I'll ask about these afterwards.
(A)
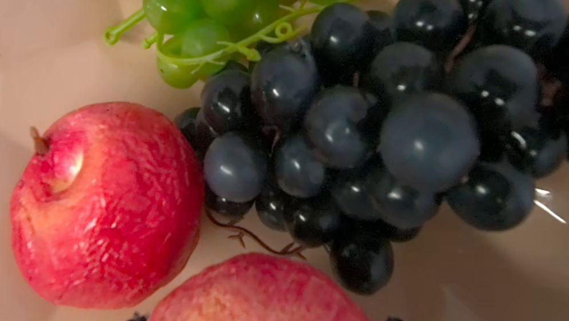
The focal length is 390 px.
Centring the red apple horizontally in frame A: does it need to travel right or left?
right
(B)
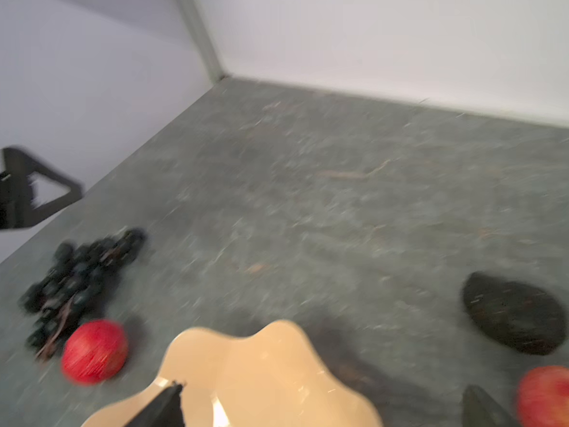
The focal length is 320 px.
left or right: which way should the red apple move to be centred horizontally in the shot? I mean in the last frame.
left
